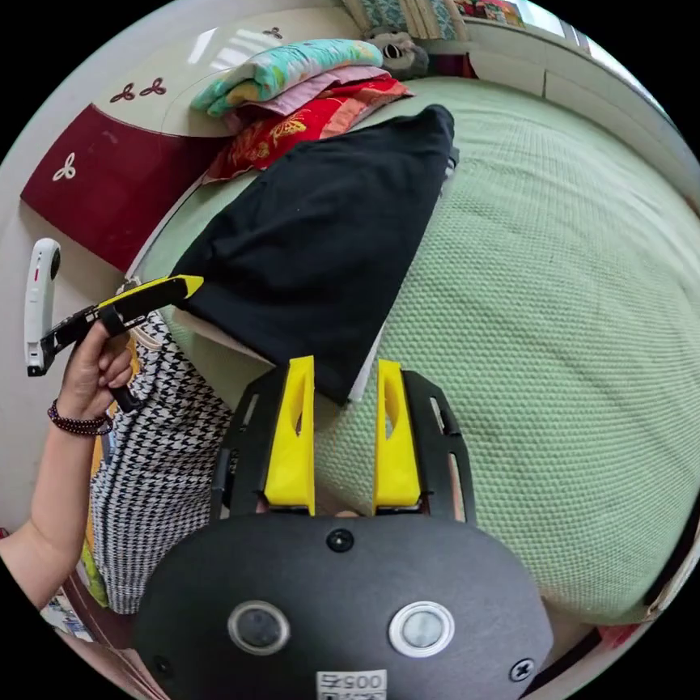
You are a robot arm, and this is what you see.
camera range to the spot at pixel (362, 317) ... 20 cm.
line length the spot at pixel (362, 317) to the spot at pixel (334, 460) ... 14 cm.
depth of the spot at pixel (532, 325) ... 17 cm.
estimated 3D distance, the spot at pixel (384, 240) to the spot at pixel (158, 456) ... 65 cm.
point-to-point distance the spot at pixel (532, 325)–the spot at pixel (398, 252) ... 15 cm.
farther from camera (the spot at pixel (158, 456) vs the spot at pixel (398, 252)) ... The spot at pixel (158, 456).
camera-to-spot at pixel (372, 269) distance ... 20 cm.
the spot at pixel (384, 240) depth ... 20 cm.
